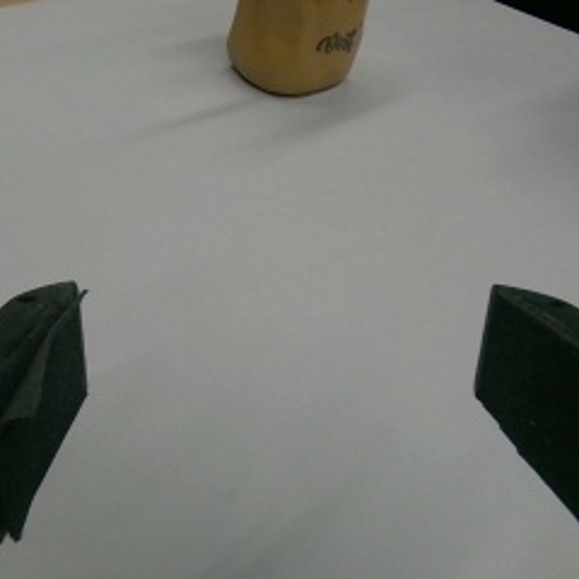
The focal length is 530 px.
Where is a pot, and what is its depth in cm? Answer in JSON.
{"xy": [297, 44], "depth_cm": 30.2}
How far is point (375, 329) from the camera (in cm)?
20.7
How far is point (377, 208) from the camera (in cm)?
26.2
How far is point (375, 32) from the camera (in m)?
0.43
